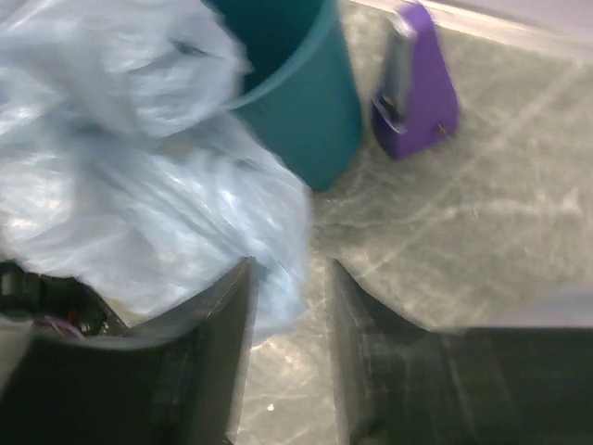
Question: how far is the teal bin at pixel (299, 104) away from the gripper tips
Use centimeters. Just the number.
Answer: 24.1

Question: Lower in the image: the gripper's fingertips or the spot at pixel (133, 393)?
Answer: the spot at pixel (133, 393)

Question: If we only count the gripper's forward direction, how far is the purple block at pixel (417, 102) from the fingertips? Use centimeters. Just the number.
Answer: 31.8

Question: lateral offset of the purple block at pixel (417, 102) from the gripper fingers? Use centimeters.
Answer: 14.3 right

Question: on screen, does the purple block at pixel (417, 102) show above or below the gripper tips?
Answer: above

